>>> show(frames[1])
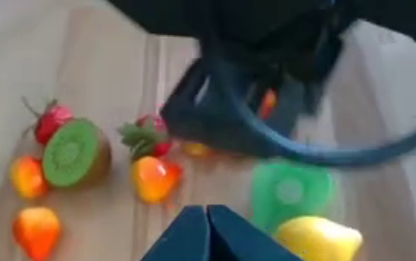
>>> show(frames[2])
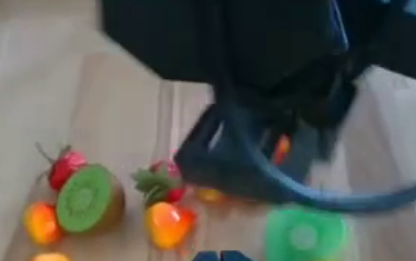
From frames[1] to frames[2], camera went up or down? up
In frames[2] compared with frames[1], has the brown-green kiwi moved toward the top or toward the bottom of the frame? toward the bottom
